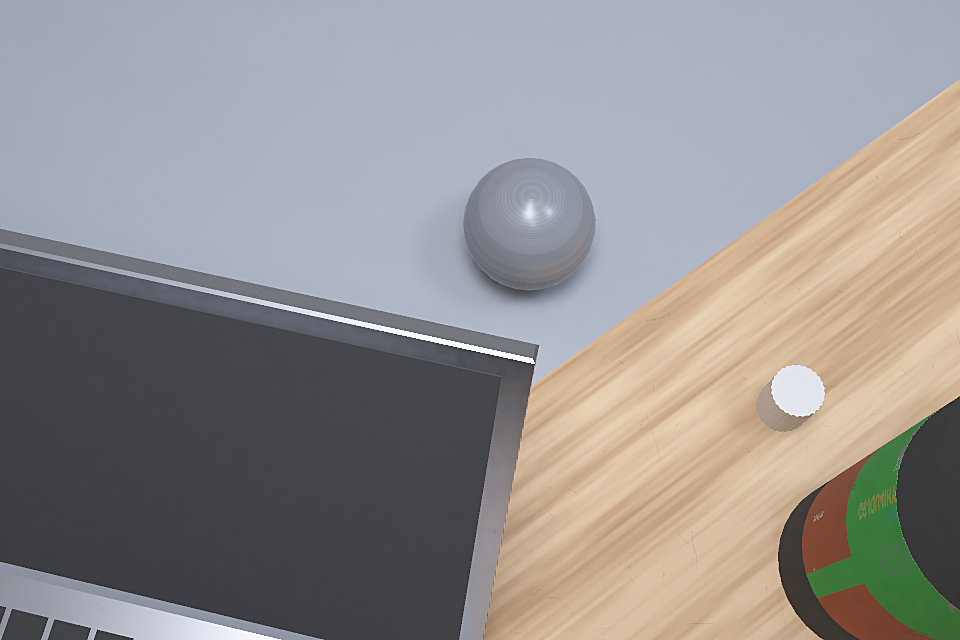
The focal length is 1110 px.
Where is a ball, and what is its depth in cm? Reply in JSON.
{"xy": [529, 223], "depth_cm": 47.9}
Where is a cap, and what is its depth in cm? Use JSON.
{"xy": [790, 398], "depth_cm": 48.3}
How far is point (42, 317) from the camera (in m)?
0.355
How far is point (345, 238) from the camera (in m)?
0.541
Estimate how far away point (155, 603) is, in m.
0.469
